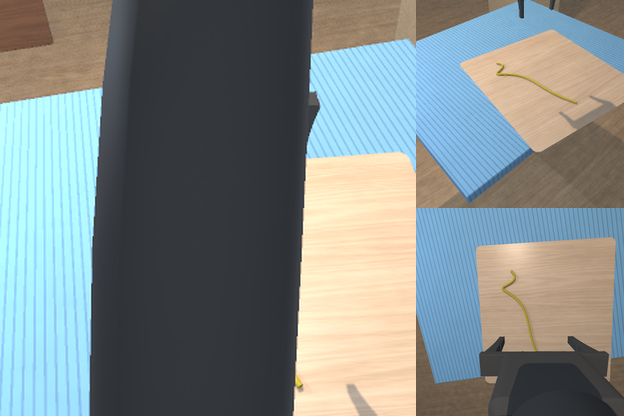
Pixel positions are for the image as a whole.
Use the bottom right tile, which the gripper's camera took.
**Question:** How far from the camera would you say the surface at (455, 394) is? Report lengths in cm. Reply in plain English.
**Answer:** The surface at (455, 394) sits 135.7 cm from the camera.

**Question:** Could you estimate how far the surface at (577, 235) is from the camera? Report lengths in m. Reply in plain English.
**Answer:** The surface at (577, 235) is at a depth of 0.336 m.

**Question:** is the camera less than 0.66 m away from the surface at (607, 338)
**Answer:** Yes

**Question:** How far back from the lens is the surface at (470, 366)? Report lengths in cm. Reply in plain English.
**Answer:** Looking through the camera, the surface at (470, 366) is about 39.6 cm away.

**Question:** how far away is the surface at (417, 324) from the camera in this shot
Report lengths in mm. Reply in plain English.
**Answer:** The depth of the surface at (417, 324) is 1294 mm.

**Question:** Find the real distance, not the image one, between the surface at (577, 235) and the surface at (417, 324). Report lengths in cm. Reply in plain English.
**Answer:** The distance of the surface at (577, 235) from the surface at (417, 324) is about 161.6 cm.

